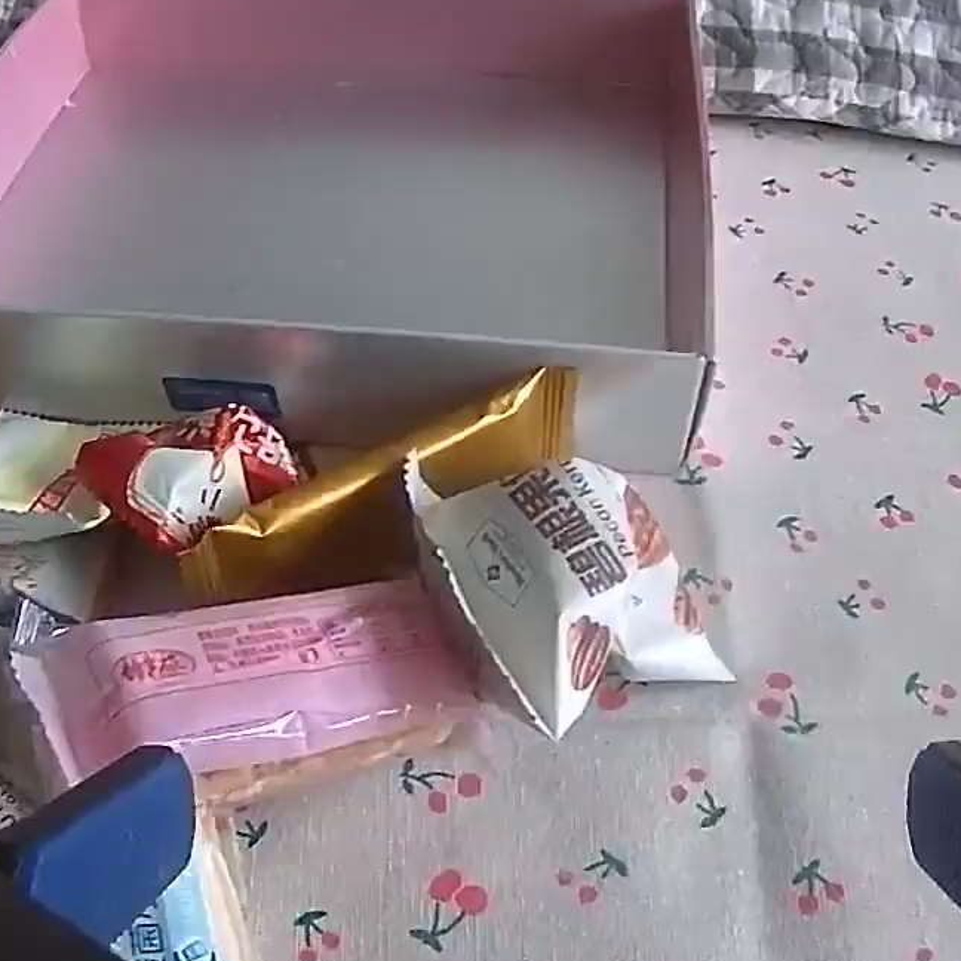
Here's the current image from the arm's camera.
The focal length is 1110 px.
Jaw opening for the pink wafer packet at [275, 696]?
Probably around 38 millimetres.
